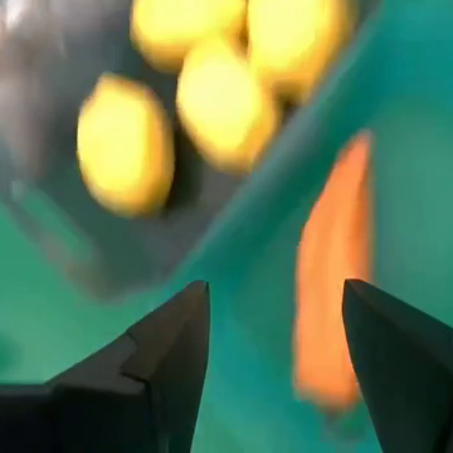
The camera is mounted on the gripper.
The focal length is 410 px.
How far left or right should I steer the arm to line up with the yellow lemon at pixel 173,23? [cm] No need to be exact. -> 5 to the left
In the wrist image, what vertical offset does the yellow lemon at pixel 173,23 have from the end effector's pointing axis? [cm] No need to be exact. -> 8 up
How far does the yellow lemon at pixel 173,23 lie from the point of view of this shot? [cm] No need to be exact. Digits only. -> 22
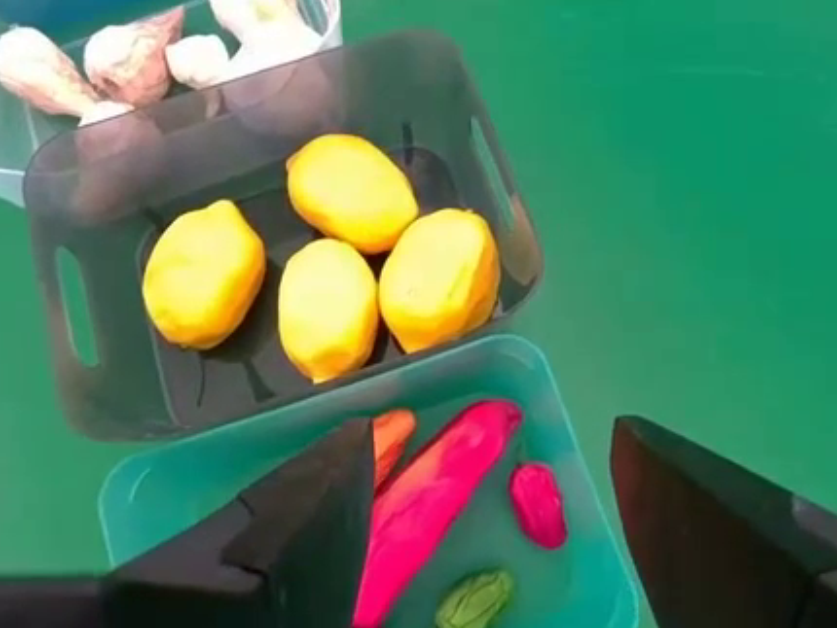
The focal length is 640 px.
How far left or right should I steer the arm to line up with the teal bin at pixel 567,623? [cm] No need to be exact. -> 5 to the right
In the wrist image, what vertical offset does the teal bin at pixel 567,623 have from the end effector's pointing axis? [cm] No need to be exact. -> 17 down
How far does the teal bin at pixel 567,623 lie from the point of view of this shot? [cm] No need to be exact. Digits only. -> 29
